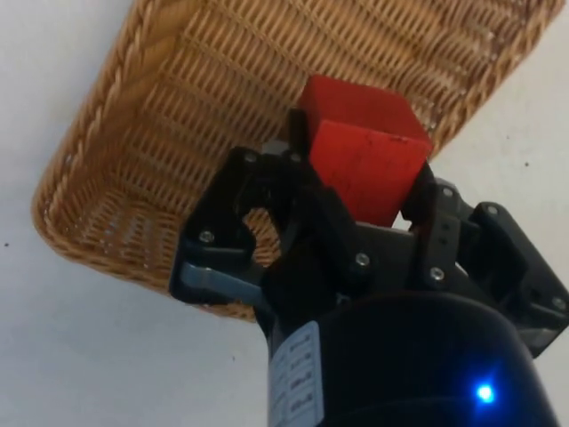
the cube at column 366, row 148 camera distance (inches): 8
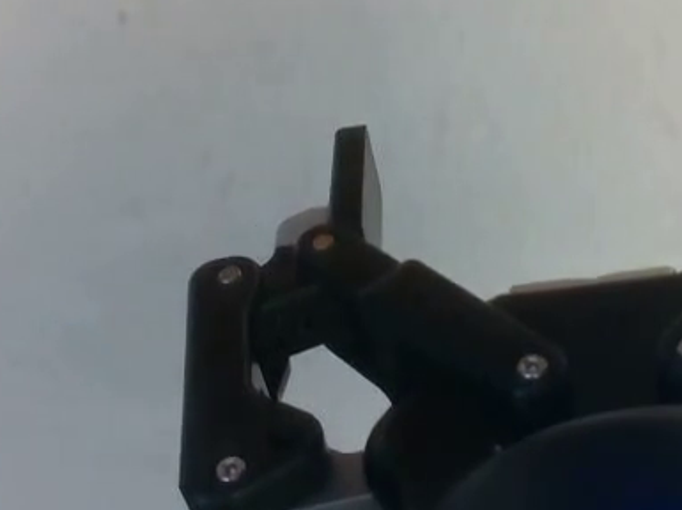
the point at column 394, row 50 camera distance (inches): 17
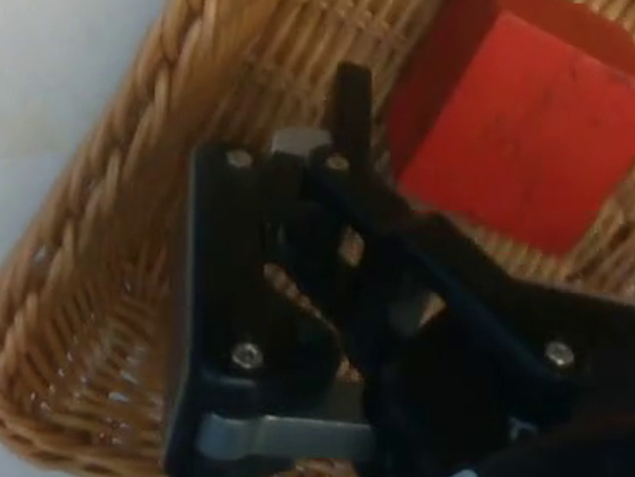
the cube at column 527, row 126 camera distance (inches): 9
